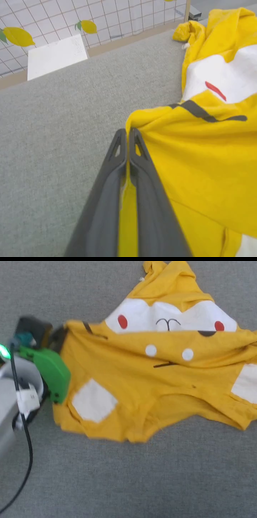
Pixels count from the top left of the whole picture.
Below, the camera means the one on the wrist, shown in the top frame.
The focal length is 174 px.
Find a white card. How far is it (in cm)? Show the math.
Position in the image: (56, 55)
Edges: (27, 65), (83, 45)
Size in pixels = sqrt((83 - 27)^2 + (65 - 45)^2) = 59 px
Actual size: about 21.6 cm
Distance = focal length * actual size / size in pixels = 174 * 21.6 / 59 = 63.7 cm
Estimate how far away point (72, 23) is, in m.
0.64
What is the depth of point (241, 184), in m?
0.12
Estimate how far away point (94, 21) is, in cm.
65.6
